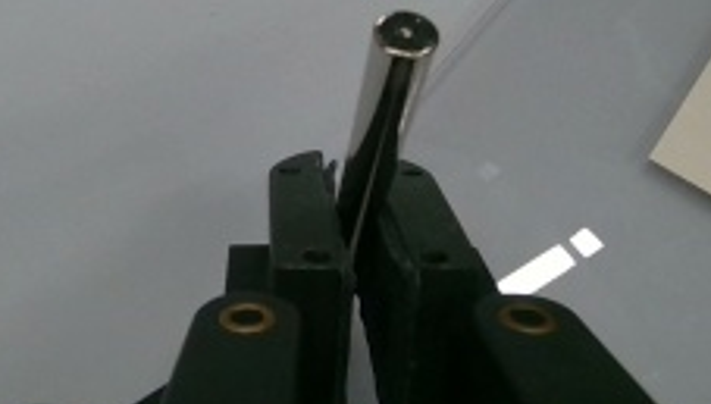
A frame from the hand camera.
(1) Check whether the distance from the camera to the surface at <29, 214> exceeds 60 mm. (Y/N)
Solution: Y
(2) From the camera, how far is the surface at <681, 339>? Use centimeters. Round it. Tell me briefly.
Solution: The distance from the camera to the surface at <681, 339> is 13 cm.
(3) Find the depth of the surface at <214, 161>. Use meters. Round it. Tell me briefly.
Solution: Relative to the camera, the surface at <214, 161> sits at a depth of 0.14 m.
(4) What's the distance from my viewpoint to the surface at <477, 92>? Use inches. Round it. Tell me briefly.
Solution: The surface at <477, 92> has a depth from the camera of 6 in.
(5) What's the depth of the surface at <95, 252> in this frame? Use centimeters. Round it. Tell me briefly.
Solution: Seen from the camera, the surface at <95, 252> lies at a depth of 12 cm.
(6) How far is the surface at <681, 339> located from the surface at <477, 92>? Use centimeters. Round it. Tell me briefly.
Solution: The distance from the surface at <681, 339> to the surface at <477, 92> is 6 cm.
